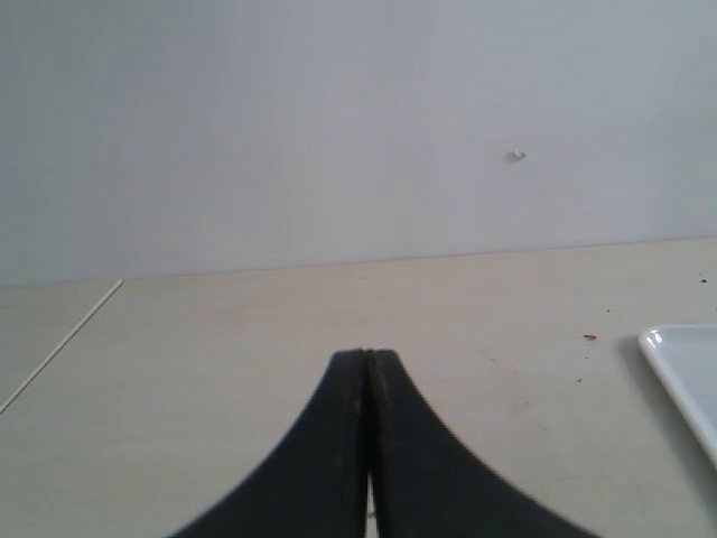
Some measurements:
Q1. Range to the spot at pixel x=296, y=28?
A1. about 59.2 cm

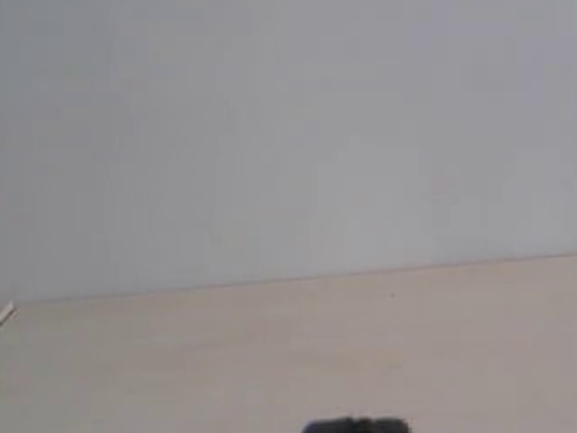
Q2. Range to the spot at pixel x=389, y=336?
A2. about 60.6 cm

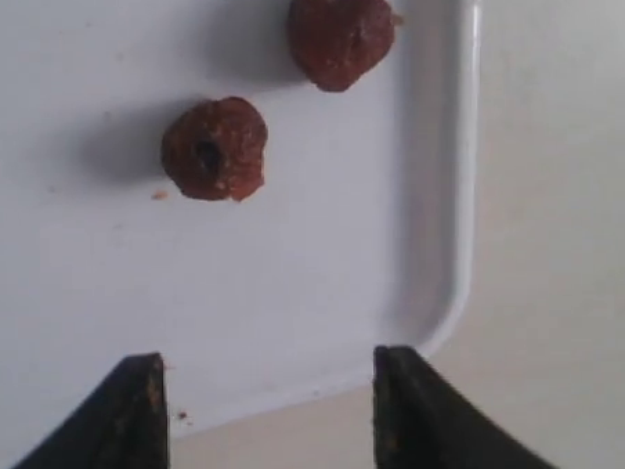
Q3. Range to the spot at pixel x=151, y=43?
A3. about 16.5 cm

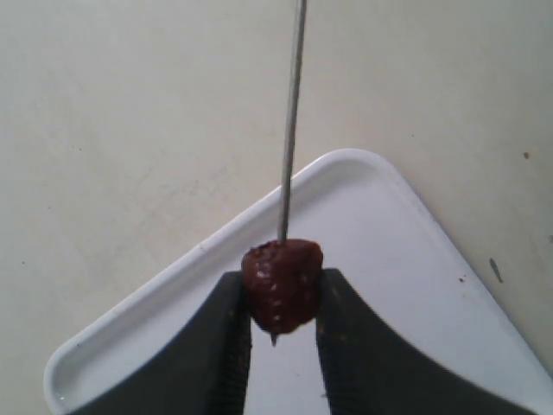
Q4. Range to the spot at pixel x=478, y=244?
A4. about 23.2 cm

